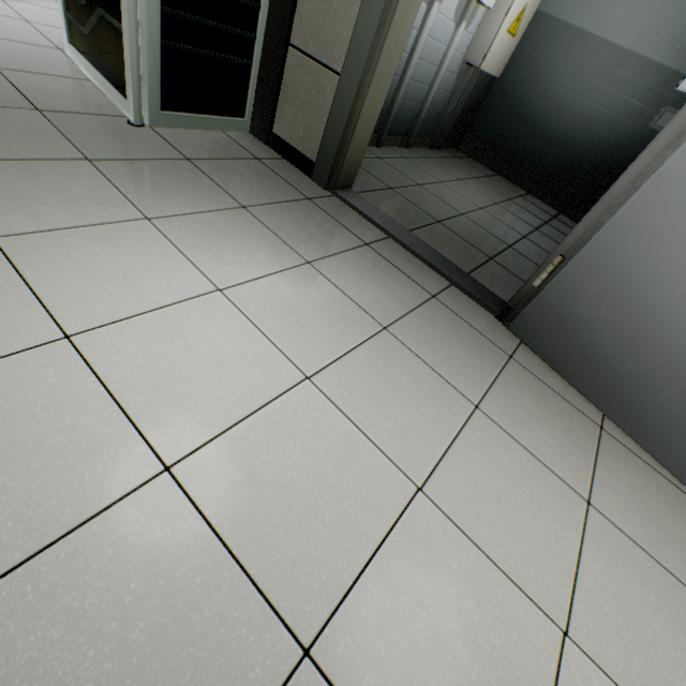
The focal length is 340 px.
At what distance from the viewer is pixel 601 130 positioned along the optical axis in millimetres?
4102

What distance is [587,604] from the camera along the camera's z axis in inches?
38.9

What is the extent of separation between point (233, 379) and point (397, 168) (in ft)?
9.80

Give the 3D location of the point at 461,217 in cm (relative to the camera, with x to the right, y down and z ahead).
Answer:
(103, -110, 300)

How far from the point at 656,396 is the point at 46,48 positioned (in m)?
4.06

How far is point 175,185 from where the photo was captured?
1.71 metres

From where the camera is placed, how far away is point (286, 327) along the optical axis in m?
1.32

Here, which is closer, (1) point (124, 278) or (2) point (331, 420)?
(2) point (331, 420)

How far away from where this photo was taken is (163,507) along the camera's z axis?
0.78 m

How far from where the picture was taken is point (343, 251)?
1.86 m

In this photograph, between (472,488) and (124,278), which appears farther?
(124,278)

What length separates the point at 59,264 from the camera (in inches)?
44.8

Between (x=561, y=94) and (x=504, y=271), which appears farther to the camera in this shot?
(x=561, y=94)

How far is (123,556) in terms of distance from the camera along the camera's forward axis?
0.70 meters

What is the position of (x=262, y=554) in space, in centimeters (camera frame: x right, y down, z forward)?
(-19, 49, 79)

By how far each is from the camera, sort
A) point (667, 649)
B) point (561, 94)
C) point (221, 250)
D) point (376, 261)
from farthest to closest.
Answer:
point (561, 94) > point (376, 261) > point (221, 250) > point (667, 649)

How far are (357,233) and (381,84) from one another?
32.9 inches

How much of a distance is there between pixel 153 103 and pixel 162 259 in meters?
1.31

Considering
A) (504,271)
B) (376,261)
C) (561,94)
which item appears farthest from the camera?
(561,94)

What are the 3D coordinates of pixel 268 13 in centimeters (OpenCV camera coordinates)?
(-46, -202, 210)

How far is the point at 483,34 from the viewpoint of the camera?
138 inches

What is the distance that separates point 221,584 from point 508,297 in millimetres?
2151

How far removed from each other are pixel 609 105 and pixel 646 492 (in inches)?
182
